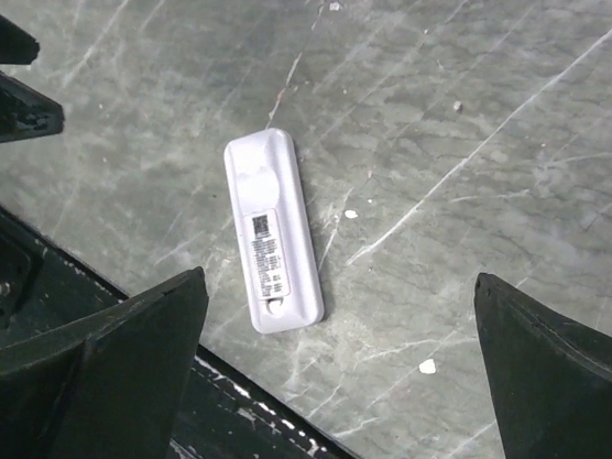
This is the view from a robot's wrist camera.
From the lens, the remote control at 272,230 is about 307 millimetres away.
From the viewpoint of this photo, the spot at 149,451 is 116 millimetres away.
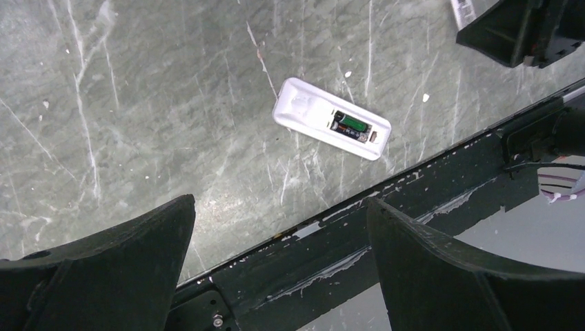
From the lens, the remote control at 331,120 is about 307 millimetres away.
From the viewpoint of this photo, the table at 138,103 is 275 millimetres away.
